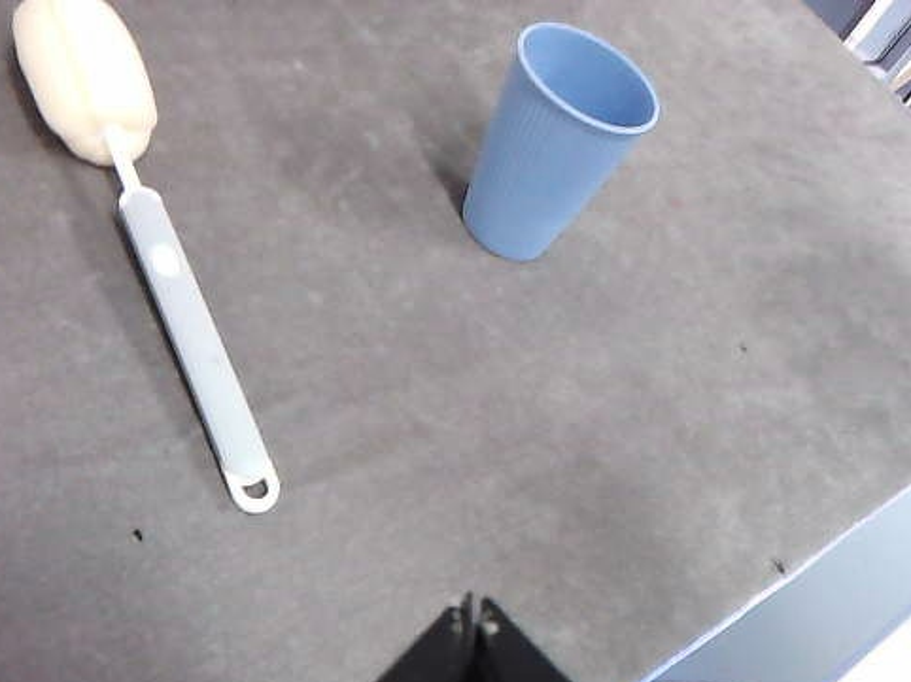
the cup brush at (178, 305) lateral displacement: Left: 12.8cm
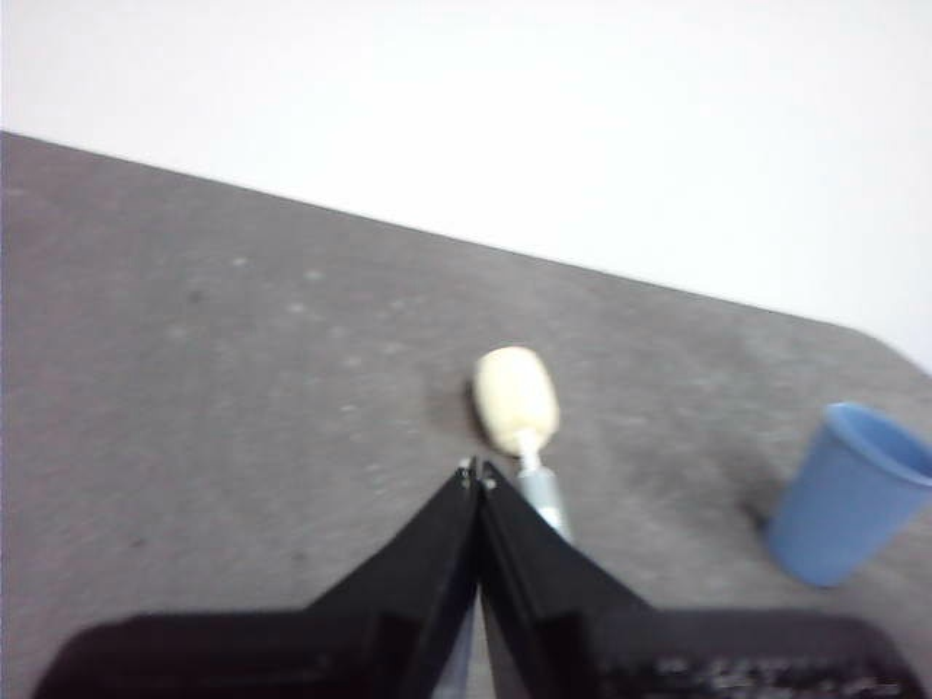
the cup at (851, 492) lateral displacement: Right: 23.5cm
